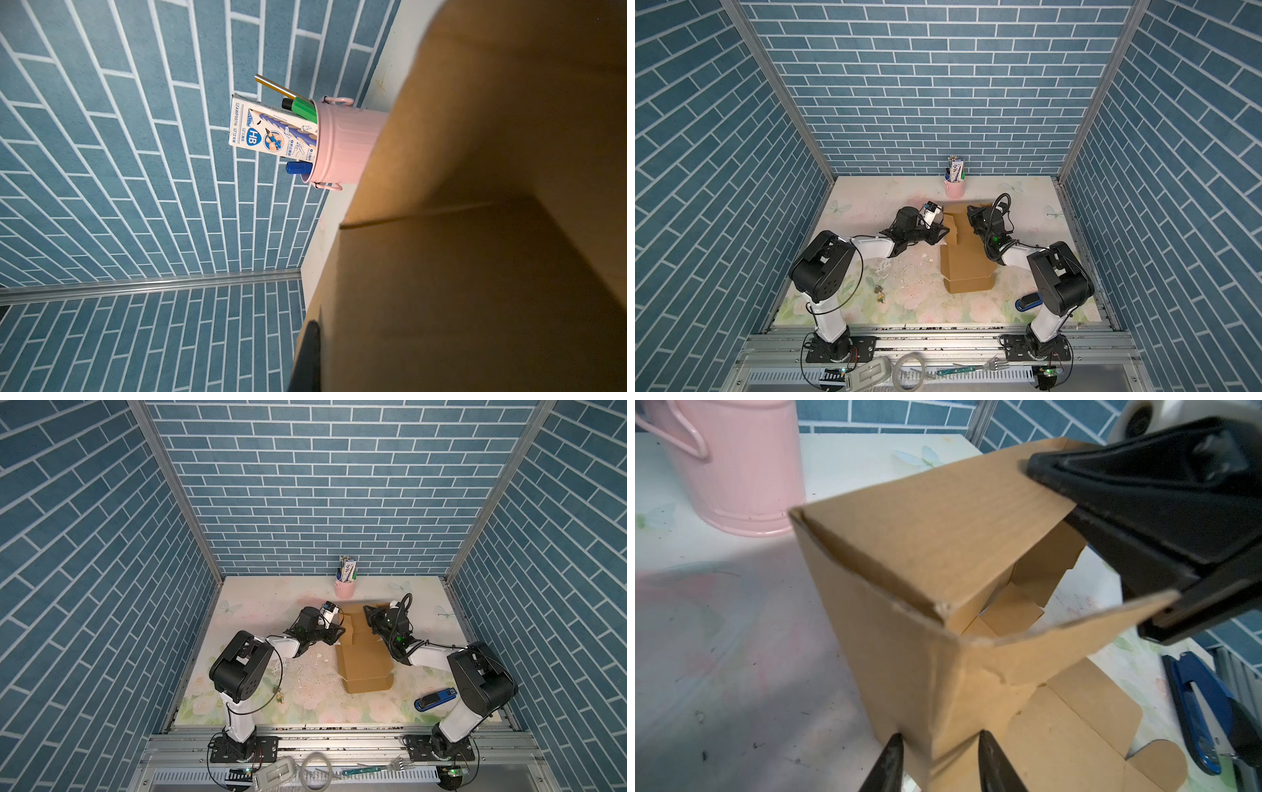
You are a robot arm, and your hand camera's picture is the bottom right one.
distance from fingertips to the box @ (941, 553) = 0.076 metres.
